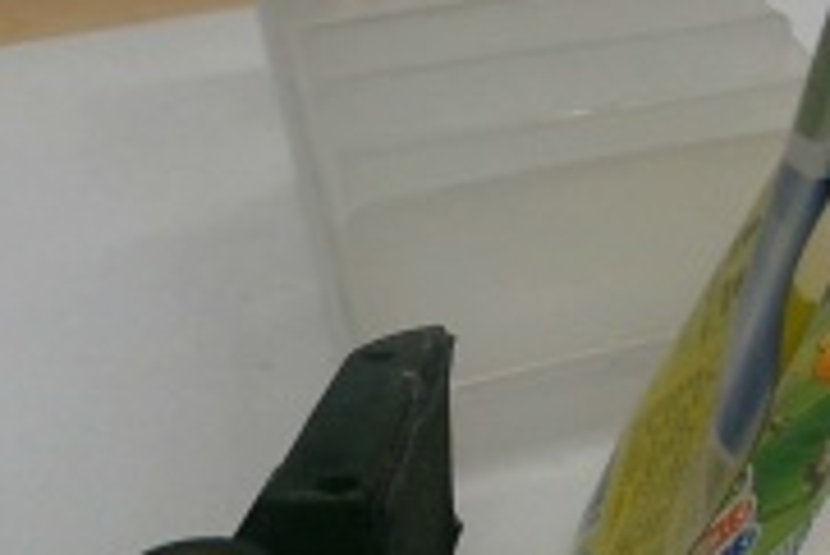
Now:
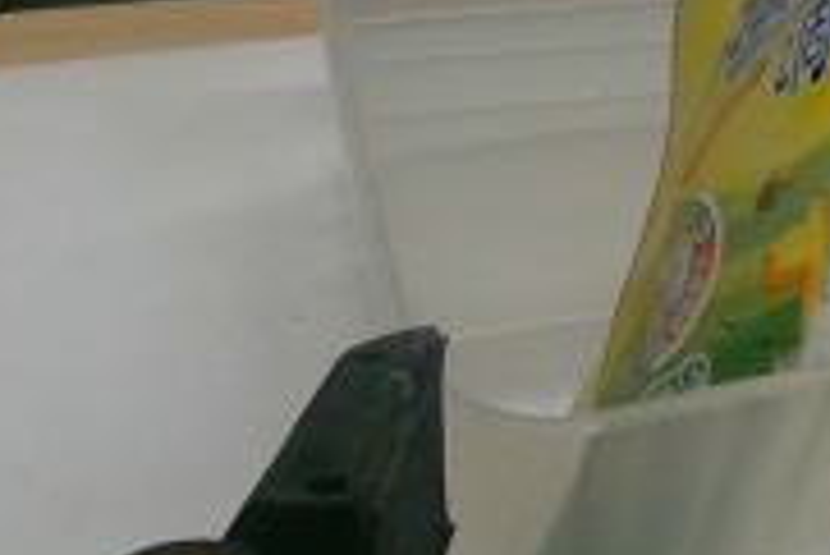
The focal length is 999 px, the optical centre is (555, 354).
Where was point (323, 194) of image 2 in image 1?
[285, 206]
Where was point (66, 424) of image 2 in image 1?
[10, 518]
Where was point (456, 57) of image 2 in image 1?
[429, 63]
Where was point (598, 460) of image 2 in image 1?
out of view
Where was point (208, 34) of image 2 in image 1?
[144, 0]
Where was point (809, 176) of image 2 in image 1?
out of view
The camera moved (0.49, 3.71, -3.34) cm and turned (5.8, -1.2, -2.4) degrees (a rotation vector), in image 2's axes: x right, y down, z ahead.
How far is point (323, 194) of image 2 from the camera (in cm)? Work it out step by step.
Same point in image 1: (285, 206)
Lens distortion: small
Without the rotation = (285, 206) rotated by (-5.8, 1.2, 2.4) degrees = (314, 298)
Parallax in y = 298 - 194 = 104 px
Pixels from centre = 298 - 354 = -56 px
Depth = (focal length * move down - pixels from centre * move ahead) / parallax = (999 * 3.71 - (-56) * (-3.34)) / 104 = (3706.29 - 187.04) / 104 = 3519.25 / 104 = 33.8 cm
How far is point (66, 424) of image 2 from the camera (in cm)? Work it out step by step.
Same point in image 1: (10, 518)
Lens distortion: small
Without the rotation = (10, 518) rotated by (-5.8, 1.2, 2.4) degrees = (17, 598)
Parallax in y = 598 - 424 = 174 px
Pixels from centre = 598 - 354 = 244 px
Depth = (focal length * move down - pixels from centre * move ahead) / parallax = (999 * 3.71 - 244 * (-3.34)) / 174 = (3706.29 - (-814.96)) / 174 = 4521.25 / 174 = 26.0 cm
